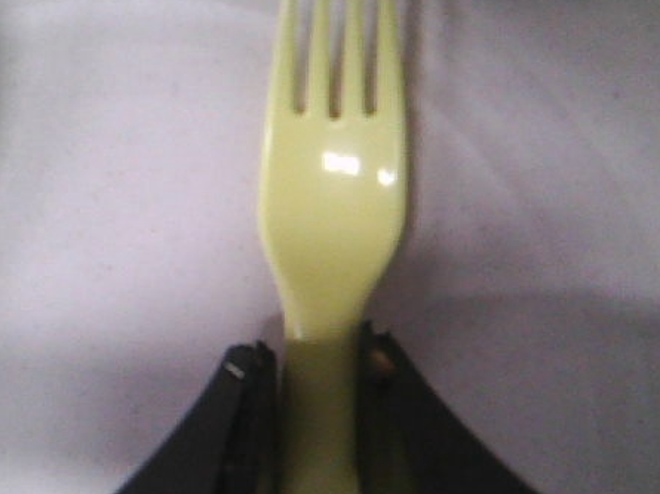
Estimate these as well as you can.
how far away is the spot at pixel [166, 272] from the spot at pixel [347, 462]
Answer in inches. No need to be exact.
Around 2 inches, point to point.
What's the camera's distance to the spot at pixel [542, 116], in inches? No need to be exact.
Looks like 5 inches.
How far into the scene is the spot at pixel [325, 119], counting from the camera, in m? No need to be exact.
0.12 meters.
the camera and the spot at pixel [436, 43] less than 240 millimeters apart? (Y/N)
Y
